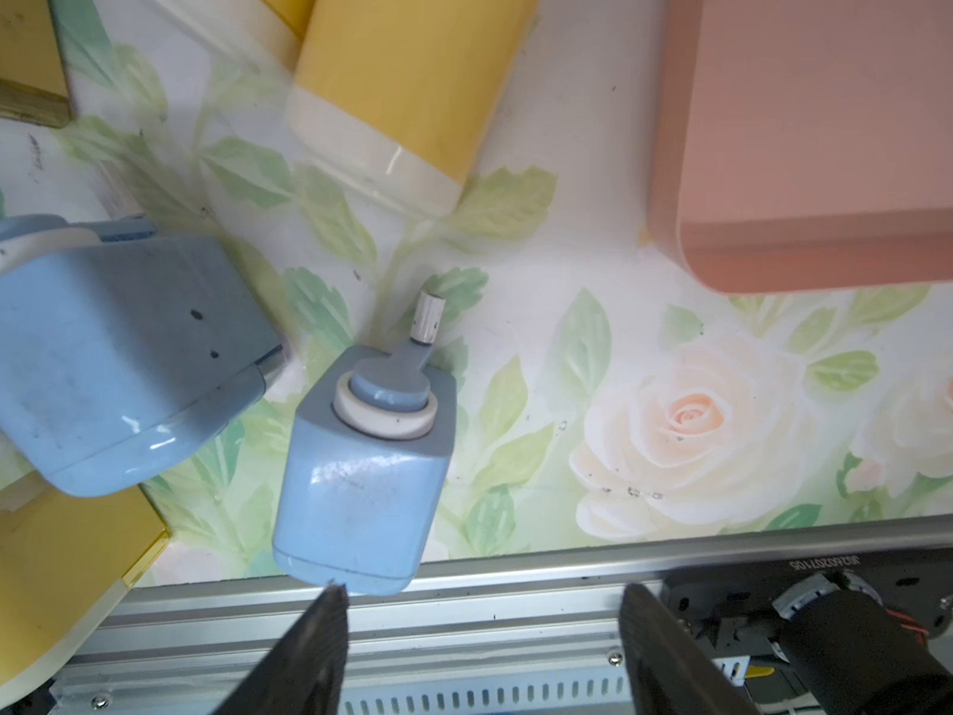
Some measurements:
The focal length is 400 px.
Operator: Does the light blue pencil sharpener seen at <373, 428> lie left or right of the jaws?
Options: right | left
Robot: left
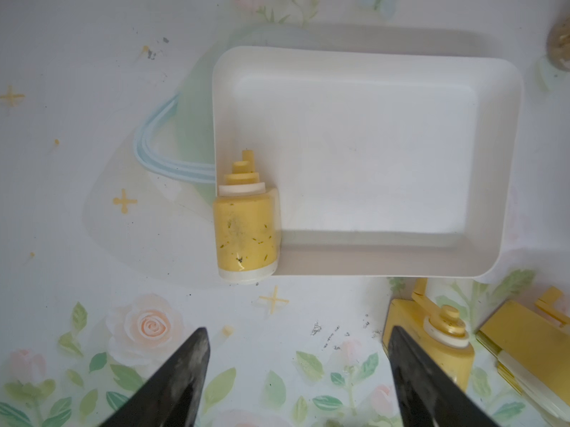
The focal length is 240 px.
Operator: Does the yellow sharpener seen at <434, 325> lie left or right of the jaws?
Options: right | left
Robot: right
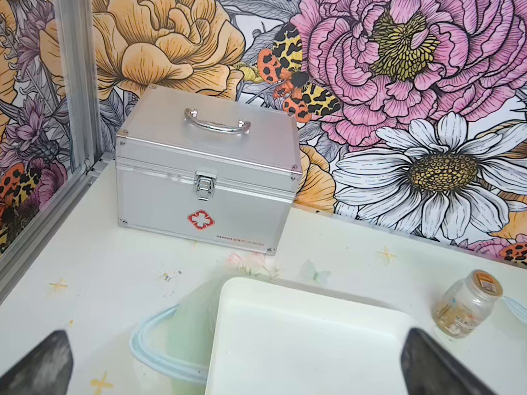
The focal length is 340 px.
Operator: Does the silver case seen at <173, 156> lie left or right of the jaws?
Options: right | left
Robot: left
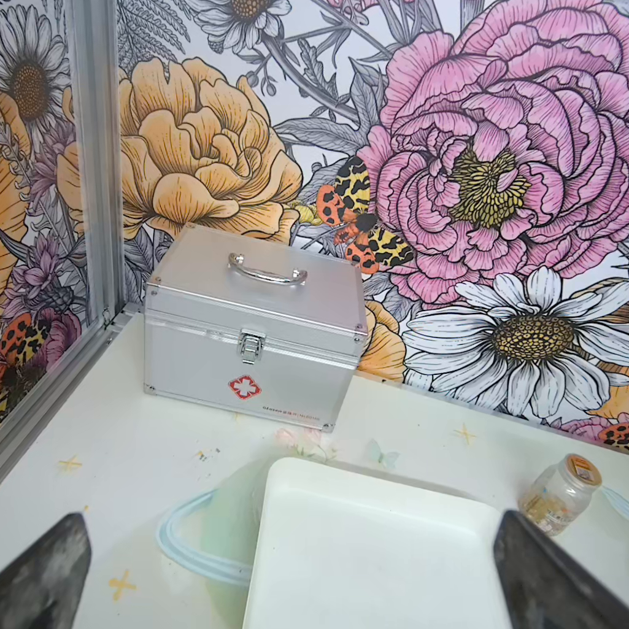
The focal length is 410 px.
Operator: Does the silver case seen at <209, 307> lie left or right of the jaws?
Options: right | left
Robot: left
